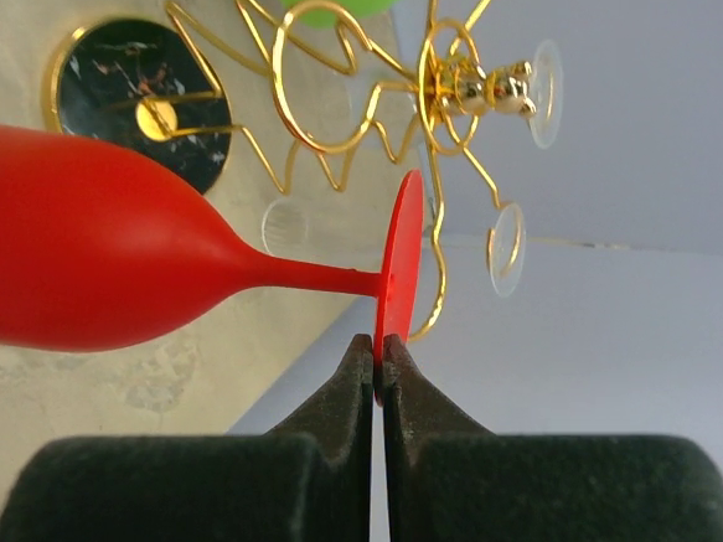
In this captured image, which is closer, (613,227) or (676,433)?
(676,433)

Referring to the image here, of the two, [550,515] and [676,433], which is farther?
[676,433]

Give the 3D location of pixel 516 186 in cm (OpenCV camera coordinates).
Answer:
(23.9, -13.0, 74.3)

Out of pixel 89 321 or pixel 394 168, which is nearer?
pixel 89 321

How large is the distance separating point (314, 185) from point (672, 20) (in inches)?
17.34

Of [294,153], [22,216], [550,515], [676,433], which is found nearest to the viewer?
[550,515]

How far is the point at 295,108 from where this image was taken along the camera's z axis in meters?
0.555

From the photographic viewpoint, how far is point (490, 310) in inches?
25.70

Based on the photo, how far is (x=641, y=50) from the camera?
0.554 meters

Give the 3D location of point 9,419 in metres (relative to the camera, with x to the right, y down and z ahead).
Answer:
(-0.267, 0.113, 0.372)

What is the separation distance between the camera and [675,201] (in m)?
0.621

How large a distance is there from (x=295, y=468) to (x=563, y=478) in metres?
0.018

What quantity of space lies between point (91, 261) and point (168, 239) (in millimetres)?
21

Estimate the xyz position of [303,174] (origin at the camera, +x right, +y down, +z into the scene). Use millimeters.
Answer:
(-68, -113, 577)

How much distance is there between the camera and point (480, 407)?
51.9 centimetres

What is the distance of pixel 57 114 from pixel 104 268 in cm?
28.4

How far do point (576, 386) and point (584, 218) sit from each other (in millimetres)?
299

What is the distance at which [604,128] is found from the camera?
0.624 metres

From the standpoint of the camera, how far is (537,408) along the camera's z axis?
50.0 cm

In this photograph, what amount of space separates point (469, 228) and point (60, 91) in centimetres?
63.3

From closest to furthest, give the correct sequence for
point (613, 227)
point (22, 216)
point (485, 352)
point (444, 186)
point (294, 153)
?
point (22, 216) < point (294, 153) < point (485, 352) < point (613, 227) < point (444, 186)

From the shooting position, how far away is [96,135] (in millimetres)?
375

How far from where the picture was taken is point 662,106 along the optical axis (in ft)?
1.875
